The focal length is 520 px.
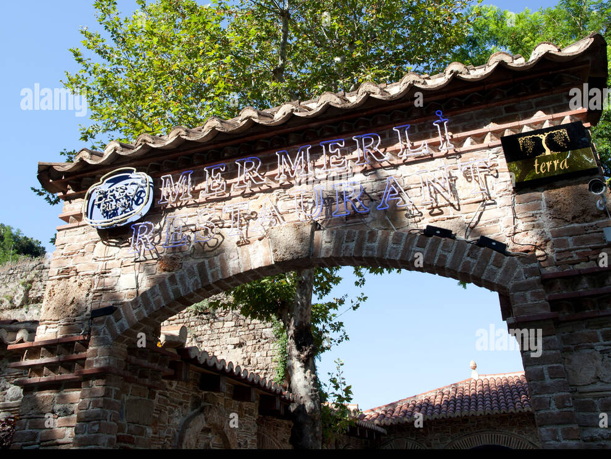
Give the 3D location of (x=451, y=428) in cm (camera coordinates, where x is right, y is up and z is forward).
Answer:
(369, -500, 1309)

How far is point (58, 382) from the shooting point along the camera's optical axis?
5426mm

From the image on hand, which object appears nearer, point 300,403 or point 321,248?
point 321,248

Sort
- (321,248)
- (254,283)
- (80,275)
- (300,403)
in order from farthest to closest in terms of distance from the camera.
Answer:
(254,283) > (300,403) > (80,275) > (321,248)

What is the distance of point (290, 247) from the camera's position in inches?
198

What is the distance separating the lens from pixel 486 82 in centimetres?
480

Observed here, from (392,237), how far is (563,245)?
4.70 ft

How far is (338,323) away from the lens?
969cm

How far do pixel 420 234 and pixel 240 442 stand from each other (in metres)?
6.02

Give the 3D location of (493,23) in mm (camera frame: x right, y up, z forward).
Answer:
(5080, 5564, 13589)

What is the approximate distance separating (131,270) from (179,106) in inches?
201

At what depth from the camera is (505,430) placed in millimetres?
12517

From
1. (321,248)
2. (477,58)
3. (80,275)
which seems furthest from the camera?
(477,58)

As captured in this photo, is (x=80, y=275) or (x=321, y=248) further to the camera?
(x=80, y=275)

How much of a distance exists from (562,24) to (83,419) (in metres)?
13.9

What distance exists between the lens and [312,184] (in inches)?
210

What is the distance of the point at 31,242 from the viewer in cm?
3268

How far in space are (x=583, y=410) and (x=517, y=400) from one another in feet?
32.1

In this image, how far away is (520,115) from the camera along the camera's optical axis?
4.77 metres

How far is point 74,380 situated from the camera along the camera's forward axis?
5.39 m

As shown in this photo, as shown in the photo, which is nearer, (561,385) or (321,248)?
(561,385)

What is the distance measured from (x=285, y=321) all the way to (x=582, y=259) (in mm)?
6591

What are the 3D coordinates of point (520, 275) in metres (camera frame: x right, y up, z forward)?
(1.76, -0.38, 4.19)
